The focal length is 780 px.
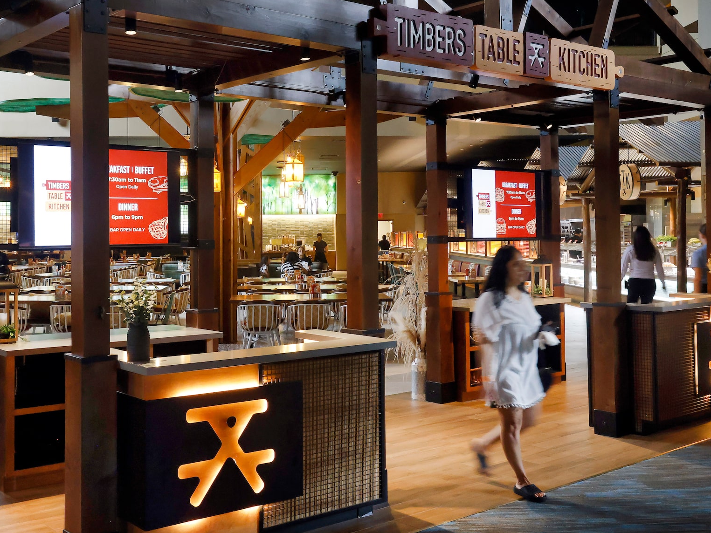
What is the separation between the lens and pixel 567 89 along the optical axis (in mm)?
6488

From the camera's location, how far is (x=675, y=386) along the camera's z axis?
22.3 feet

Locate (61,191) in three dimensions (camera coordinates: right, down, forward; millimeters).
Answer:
(-1893, -484, 4870)

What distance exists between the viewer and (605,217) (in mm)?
6503

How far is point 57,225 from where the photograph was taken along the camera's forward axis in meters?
4.86

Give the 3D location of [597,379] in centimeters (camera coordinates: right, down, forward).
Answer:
(200, 93, 669)

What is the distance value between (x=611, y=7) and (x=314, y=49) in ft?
9.49

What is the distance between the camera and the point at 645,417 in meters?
6.59

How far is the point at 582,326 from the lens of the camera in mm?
14263

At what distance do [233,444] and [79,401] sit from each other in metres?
0.82

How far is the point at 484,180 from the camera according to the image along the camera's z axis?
7.85m

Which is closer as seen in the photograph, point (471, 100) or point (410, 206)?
point (471, 100)

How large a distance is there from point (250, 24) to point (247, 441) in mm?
2291

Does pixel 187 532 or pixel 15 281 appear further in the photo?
pixel 15 281

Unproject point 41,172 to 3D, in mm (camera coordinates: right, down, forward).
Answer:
(-2001, -597, 4805)

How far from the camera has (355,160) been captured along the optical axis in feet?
16.2

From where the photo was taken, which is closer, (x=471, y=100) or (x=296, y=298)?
(x=471, y=100)

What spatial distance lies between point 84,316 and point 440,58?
2.82m

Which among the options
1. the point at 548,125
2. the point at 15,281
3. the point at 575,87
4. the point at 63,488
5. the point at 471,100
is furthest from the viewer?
the point at 15,281

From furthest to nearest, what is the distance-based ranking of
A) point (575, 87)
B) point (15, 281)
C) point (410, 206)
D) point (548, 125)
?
point (410, 206) → point (15, 281) → point (548, 125) → point (575, 87)

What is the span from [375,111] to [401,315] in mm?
3567

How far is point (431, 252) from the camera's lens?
309 inches

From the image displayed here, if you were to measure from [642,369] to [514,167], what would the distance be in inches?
566
